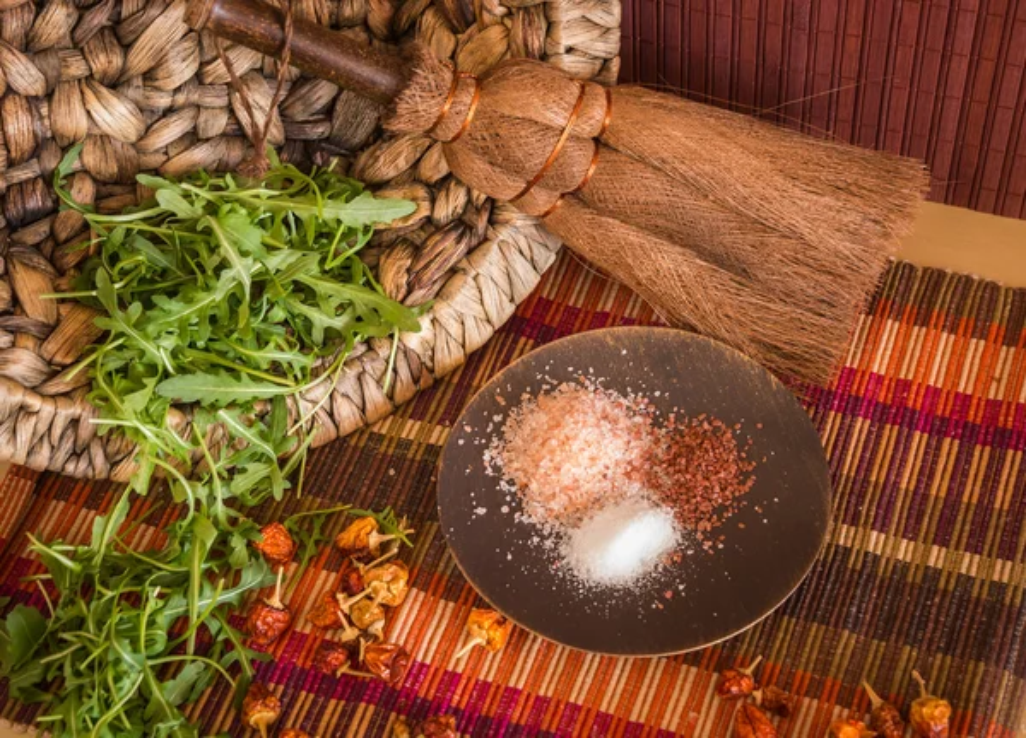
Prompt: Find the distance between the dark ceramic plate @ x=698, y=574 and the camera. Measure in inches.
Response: Approximately 40.7 in

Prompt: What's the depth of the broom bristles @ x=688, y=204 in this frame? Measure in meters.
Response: Approximately 1.080 m

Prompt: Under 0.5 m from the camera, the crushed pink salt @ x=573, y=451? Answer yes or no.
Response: No

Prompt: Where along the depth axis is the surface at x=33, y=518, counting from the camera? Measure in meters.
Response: Approximately 1.120 m

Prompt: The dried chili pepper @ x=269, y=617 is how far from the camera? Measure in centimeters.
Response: Approximately 105.6 cm

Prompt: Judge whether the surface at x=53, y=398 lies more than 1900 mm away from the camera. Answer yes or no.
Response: No

